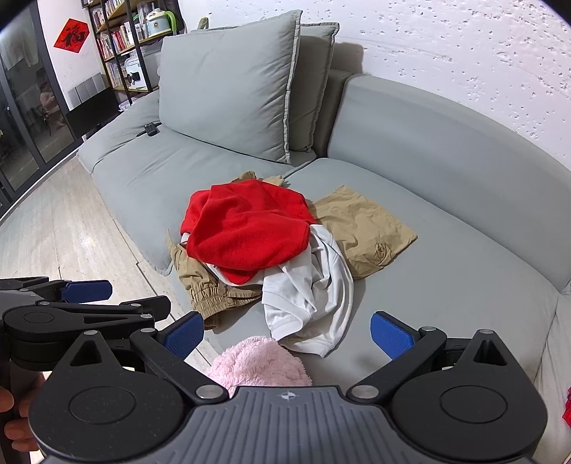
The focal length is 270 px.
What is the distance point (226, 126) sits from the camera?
0.812 meters

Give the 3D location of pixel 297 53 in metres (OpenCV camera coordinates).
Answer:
(0.016, -0.561, 0.612)

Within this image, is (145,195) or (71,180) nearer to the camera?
(145,195)

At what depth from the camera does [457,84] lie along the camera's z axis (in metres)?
0.539

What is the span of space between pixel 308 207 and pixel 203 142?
0.592 metres

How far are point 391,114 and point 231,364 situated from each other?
71.9 cm

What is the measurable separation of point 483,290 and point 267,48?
83.2 cm

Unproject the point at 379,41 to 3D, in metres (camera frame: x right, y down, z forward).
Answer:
(0.271, -0.644, 0.605)

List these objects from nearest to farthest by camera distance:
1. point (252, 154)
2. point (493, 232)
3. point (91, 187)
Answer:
point (493, 232) → point (252, 154) → point (91, 187)

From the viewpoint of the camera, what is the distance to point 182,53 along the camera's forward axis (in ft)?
2.712

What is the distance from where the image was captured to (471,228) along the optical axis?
56.9cm

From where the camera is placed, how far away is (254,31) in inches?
23.76

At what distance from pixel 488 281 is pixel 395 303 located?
0.241 meters

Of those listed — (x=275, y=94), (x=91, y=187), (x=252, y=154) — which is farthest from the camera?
(x=91, y=187)

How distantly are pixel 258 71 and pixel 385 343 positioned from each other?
783 mm

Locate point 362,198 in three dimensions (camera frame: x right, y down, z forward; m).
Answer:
(0.176, -0.125, 0.641)

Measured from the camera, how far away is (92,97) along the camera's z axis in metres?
1.727

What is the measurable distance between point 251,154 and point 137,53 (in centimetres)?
125.1

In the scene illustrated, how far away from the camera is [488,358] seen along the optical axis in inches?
2.77

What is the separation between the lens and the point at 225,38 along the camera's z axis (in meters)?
0.675

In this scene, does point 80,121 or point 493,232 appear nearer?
point 493,232

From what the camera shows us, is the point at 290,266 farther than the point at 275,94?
No

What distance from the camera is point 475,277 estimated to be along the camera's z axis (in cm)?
47.8
